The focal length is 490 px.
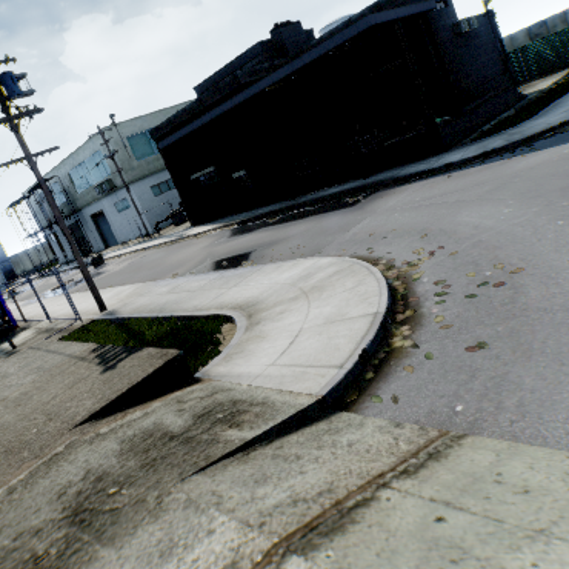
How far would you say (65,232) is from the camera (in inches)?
649

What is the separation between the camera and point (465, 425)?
520cm

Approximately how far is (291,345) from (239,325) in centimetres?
220

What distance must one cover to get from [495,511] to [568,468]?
871 millimetres

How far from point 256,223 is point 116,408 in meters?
17.4

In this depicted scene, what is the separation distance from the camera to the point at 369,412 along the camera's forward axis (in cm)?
598

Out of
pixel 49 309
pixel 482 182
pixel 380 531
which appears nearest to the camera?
pixel 380 531

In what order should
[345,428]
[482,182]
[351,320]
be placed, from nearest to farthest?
[345,428] → [351,320] → [482,182]

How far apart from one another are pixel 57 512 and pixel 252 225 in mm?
19757

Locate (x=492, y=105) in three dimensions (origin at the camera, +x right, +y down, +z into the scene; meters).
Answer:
(9.54, -8.42, 23.28)

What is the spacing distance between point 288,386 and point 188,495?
2.53 m

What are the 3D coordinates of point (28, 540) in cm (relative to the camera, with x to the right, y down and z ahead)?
(-252, 248, 482)

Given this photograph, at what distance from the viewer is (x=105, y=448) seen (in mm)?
6068

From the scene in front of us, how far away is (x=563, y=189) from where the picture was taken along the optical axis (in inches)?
420

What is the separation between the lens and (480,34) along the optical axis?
84.0ft

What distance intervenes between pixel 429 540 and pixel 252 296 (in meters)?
8.44

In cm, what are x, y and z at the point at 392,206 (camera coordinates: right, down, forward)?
(328, -248, 1553)

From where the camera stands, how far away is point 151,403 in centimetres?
745

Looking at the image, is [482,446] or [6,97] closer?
[482,446]

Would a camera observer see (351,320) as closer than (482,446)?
No

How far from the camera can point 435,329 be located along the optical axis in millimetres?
7213

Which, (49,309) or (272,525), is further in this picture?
(49,309)

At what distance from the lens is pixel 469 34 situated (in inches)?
976
